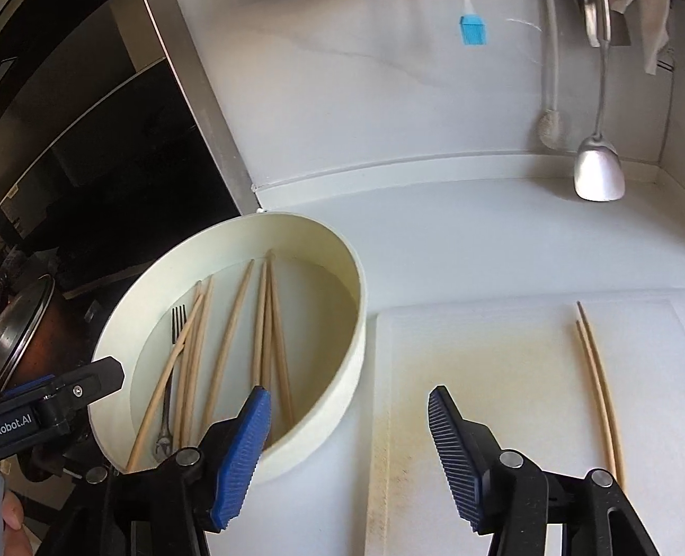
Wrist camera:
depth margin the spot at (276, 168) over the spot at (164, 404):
215 mm
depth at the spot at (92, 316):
369 mm
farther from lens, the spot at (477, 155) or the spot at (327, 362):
the spot at (477, 155)
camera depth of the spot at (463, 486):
68 mm
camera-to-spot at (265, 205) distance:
509 mm
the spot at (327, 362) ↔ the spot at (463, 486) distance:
196 mm
